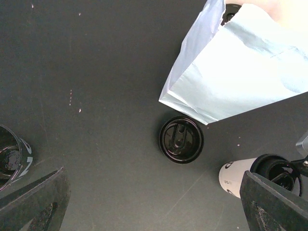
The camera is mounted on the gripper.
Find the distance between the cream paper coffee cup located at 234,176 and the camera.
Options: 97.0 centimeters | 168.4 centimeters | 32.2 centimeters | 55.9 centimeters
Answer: 32.2 centimeters
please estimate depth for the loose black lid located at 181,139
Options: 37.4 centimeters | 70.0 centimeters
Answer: 37.4 centimeters
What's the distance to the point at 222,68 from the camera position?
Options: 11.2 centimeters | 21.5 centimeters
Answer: 21.5 centimeters
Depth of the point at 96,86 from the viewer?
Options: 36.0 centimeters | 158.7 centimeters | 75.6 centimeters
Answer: 36.0 centimeters
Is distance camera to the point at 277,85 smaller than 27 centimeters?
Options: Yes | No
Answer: Yes
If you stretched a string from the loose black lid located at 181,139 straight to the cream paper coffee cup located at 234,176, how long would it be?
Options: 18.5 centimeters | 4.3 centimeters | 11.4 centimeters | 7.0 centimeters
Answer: 11.4 centimeters
